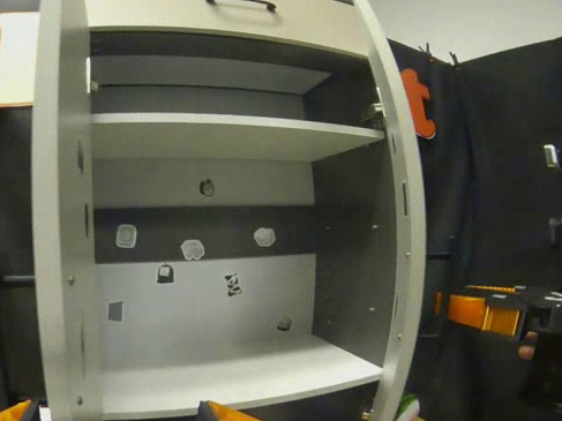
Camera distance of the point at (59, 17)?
Somewhere near 18 cm.
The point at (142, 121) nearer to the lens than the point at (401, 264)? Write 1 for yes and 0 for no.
1
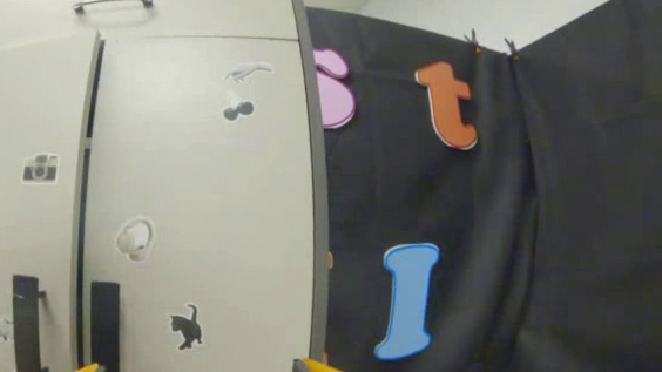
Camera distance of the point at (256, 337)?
Somewhere near 36 cm.
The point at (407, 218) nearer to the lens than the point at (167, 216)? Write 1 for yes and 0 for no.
0
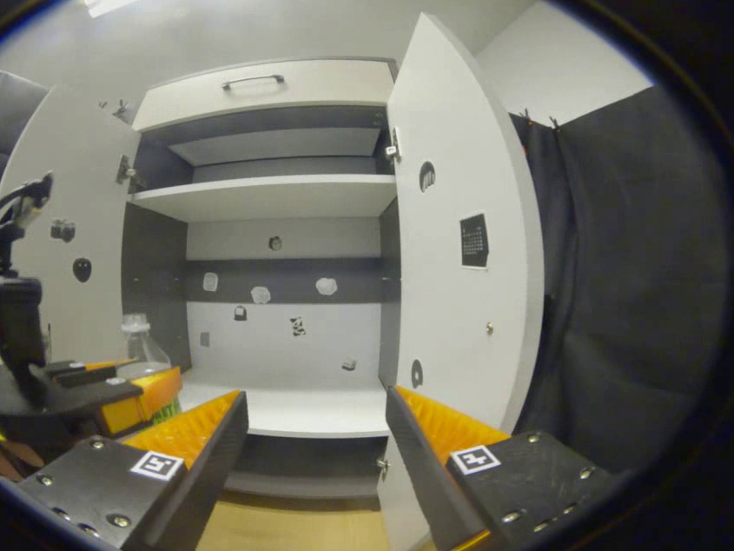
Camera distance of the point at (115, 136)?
Somewhere near 26 cm.
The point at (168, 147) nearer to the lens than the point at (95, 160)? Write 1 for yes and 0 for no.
0
